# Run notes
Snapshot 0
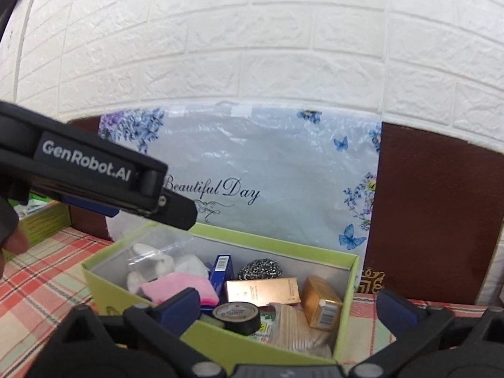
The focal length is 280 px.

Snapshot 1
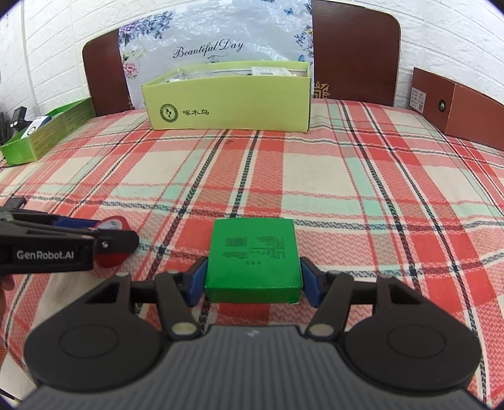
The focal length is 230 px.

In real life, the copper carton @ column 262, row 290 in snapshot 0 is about 7.9 centimeters long.
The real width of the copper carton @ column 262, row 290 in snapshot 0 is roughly 2.9 centimeters.
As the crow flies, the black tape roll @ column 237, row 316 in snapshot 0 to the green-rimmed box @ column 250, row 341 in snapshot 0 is 5.0 centimeters.
